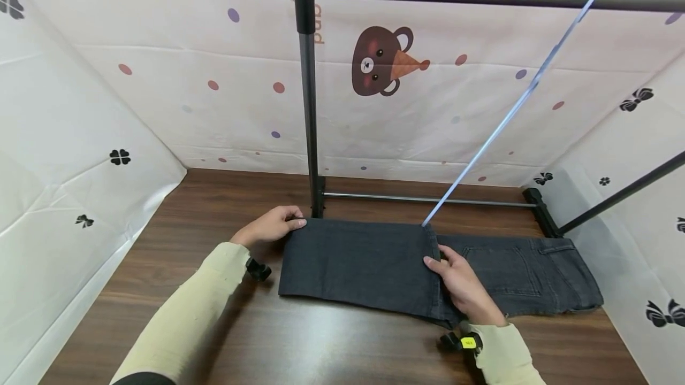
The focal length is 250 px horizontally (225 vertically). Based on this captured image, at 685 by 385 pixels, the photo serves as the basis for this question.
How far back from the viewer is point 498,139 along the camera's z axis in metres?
0.56

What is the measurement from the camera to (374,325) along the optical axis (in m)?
0.46

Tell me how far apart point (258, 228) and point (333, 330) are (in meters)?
0.25

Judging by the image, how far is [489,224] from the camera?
2.042 ft

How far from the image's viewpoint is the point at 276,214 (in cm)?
49.1

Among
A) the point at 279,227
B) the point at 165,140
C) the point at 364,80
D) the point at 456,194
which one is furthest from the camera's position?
the point at 456,194

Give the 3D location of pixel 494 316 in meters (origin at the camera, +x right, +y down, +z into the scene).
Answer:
(0.232, 0.213, 0.376)

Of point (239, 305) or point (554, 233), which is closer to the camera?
point (239, 305)

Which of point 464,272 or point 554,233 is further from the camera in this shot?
point 554,233

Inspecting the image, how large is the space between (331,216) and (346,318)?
0.24m

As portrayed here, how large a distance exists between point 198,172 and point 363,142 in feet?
1.59

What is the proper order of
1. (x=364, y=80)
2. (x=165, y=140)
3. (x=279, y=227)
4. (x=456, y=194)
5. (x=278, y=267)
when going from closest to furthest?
(x=364, y=80)
(x=279, y=227)
(x=278, y=267)
(x=165, y=140)
(x=456, y=194)

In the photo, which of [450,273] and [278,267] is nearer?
[450,273]

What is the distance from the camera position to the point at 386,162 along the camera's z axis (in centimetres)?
63.8

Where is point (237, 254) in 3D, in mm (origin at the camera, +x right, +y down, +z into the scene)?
(-174, 119, 414)

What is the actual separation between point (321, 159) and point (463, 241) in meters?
0.41

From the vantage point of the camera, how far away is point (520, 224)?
2.023ft

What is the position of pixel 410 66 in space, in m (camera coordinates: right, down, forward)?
(0.112, -0.224, 0.404)

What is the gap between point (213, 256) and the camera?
15.91 inches

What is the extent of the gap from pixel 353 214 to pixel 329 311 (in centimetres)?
24.4

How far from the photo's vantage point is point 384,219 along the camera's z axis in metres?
0.60

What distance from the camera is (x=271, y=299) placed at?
0.48 metres

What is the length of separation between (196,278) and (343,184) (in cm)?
40.9
